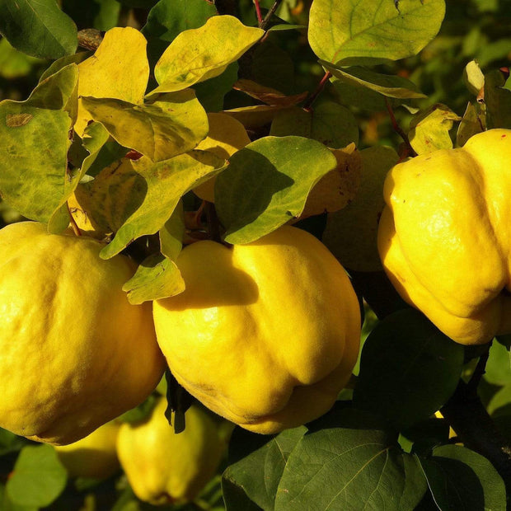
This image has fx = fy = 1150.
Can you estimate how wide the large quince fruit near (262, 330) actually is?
About 3.2 inches
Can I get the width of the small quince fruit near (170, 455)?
About 3.0 inches
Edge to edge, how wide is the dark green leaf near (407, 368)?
About 1.9 inches
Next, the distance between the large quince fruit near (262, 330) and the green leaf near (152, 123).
About 3.6 inches
